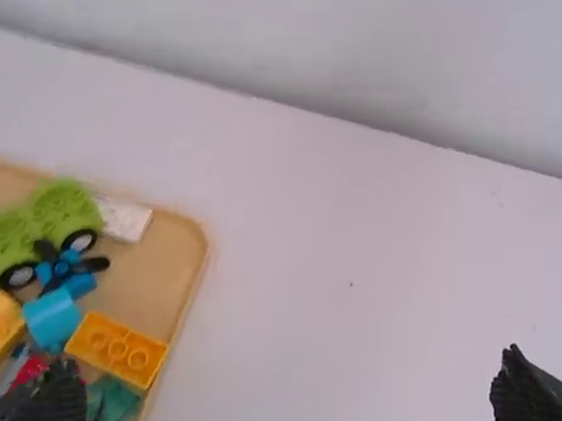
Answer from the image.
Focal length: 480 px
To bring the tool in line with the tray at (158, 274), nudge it left.
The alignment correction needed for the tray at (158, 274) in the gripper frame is 99 mm to the left and 140 mm down.
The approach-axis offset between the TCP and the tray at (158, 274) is 251 mm.
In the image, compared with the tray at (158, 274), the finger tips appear lower.
